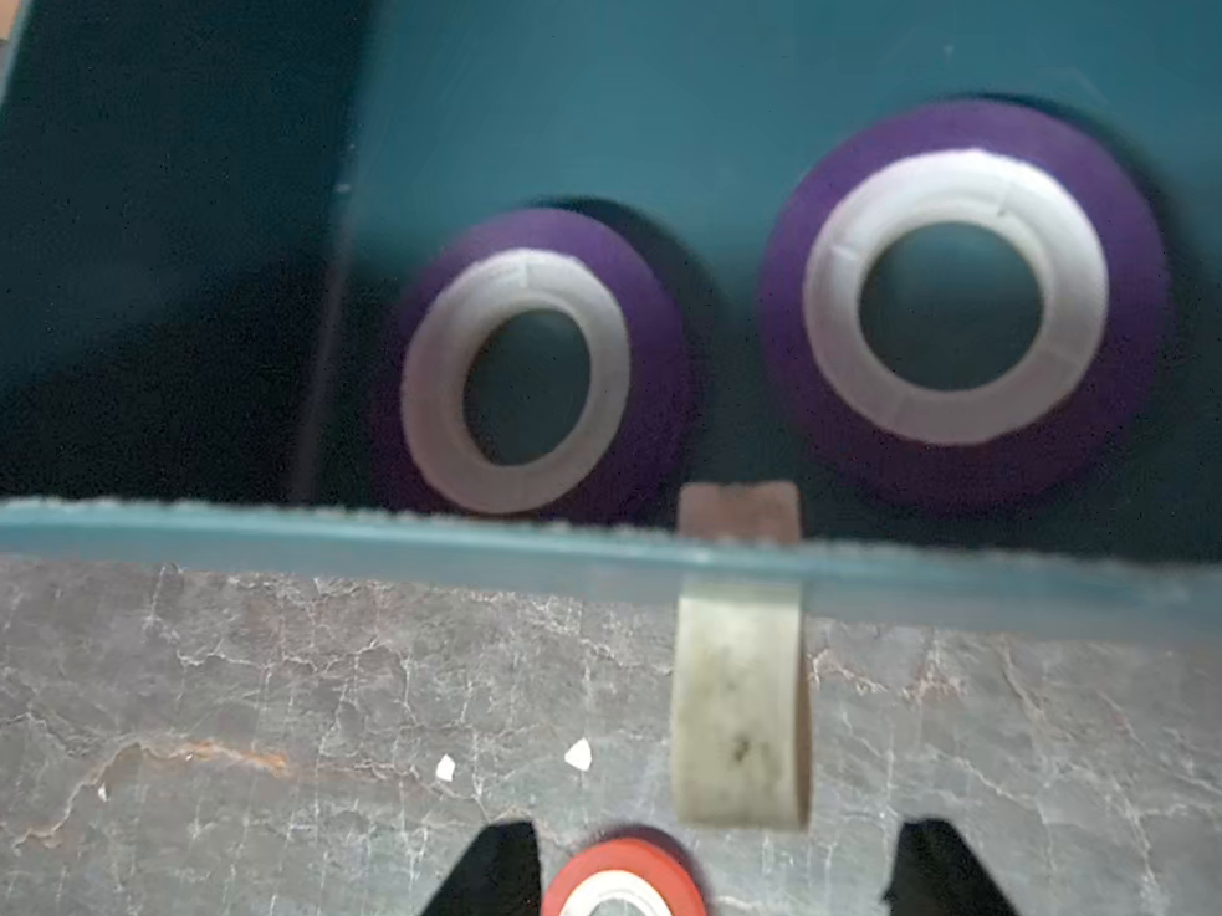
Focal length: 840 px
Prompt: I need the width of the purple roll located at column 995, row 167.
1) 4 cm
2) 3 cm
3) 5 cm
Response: 3) 5 cm

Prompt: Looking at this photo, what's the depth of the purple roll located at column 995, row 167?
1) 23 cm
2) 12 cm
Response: 2) 12 cm

